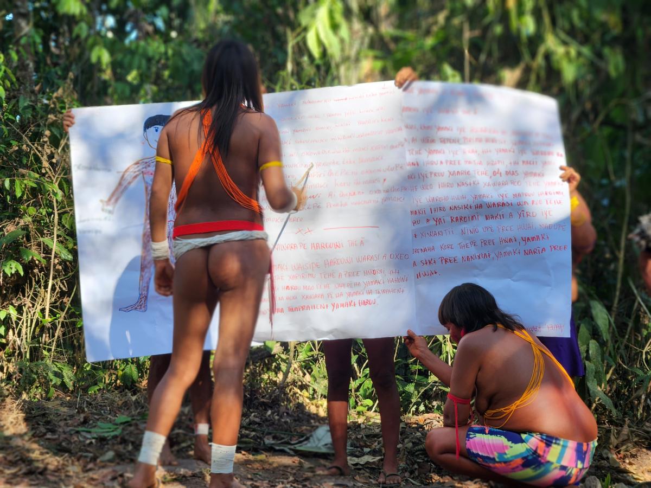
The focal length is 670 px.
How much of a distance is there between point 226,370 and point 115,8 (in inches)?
245

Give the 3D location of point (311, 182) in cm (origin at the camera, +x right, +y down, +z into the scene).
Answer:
(-7, -32, 347)

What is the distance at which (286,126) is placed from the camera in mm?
3516

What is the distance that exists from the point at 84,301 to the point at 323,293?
3.93 ft

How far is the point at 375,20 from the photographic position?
9391 mm

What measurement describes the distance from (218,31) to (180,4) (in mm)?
545

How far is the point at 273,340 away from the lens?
343cm

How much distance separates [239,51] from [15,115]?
1967 millimetres

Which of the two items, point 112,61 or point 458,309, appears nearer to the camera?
point 458,309

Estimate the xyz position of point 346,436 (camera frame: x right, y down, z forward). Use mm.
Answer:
(111, 996, 3469)

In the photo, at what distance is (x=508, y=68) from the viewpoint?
1030 centimetres

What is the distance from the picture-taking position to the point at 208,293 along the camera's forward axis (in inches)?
106

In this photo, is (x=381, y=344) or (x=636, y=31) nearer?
(x=381, y=344)

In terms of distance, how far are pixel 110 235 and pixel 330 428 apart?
1.48 meters

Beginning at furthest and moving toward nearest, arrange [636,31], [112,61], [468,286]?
[636,31], [112,61], [468,286]

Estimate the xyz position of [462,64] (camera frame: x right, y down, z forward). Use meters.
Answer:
(2.09, -2.74, 10.22)

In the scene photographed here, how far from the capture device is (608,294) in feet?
17.4

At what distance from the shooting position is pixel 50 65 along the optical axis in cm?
598

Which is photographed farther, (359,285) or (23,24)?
(23,24)

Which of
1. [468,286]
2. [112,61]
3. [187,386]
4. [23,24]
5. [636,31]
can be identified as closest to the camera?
[187,386]

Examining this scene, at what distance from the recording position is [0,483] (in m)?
2.67

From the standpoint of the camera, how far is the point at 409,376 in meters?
4.34

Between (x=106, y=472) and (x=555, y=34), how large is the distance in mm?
9273
